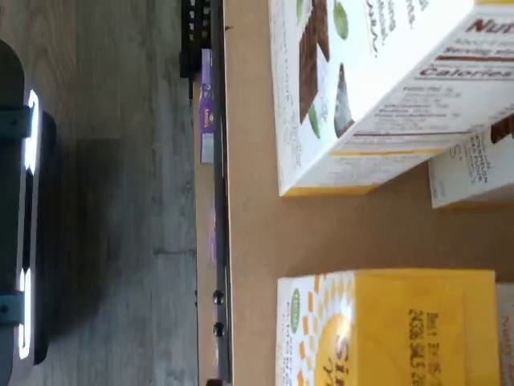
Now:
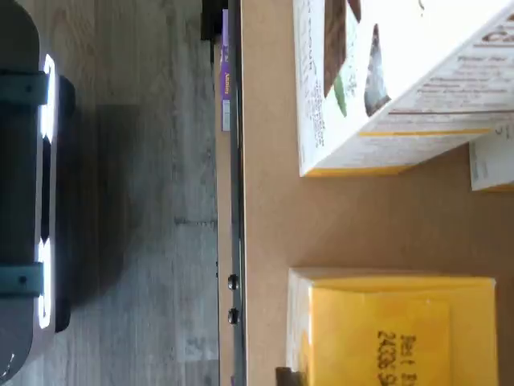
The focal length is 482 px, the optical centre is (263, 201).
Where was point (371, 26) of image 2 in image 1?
[338, 64]
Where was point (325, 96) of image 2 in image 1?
[301, 122]
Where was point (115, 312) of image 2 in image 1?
[92, 345]
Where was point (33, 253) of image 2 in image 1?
[14, 284]
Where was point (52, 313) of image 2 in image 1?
[31, 344]
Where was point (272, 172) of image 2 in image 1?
[254, 193]
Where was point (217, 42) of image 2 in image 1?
[195, 79]
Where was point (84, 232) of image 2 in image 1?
[62, 265]
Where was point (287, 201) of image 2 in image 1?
[268, 219]
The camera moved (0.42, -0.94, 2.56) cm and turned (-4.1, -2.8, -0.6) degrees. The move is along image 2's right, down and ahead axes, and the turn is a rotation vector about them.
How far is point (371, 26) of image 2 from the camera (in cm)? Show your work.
Same point in image 1: (338, 64)
Lens distortion: small
Corrected for the turn = (338, 64) rotated by (4.1, 2.8, 0.6) degrees = (366, 25)
Disparity in x = 366 − 371 = -5 px, too small to triangulate
Depth by eye ≈ 13.5 cm
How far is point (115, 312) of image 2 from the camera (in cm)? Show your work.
Same point in image 1: (92, 345)
Lens distortion: small
Corrected for the turn = (92, 345) rotated by (4.1, 2.8, 0.6) degrees = (120, 305)
Disparity in y = 305 − 312 = -7 px, too small to triangulate
Depth by eye ≈ 93.3 cm
